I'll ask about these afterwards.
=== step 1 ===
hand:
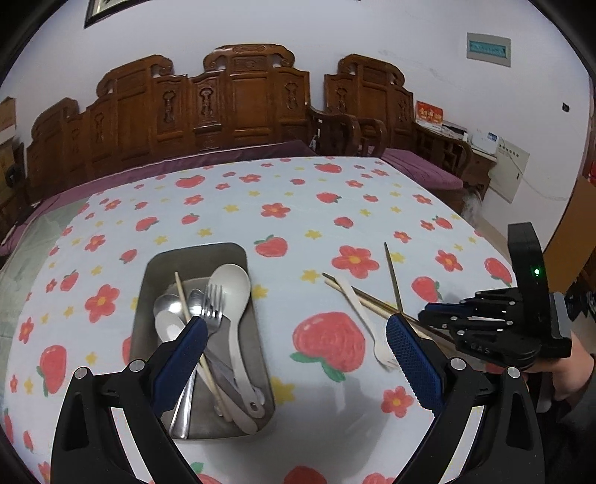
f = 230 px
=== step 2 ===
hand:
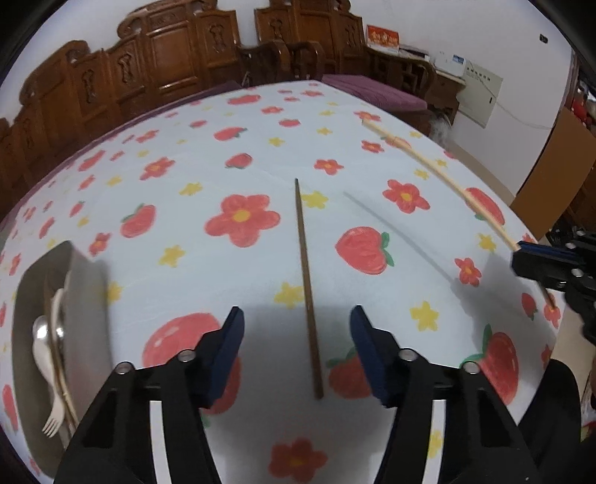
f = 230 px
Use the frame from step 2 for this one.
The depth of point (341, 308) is 16.2 cm.
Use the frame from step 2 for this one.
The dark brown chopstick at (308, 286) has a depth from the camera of 17.0 cm.
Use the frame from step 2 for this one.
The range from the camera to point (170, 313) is 15.5 cm.
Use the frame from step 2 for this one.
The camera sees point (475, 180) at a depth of 27.5 cm.
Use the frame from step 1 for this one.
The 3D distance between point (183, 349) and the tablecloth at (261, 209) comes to 36.8 cm.
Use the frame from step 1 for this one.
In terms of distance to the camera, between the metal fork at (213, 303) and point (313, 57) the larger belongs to point (313, 57).
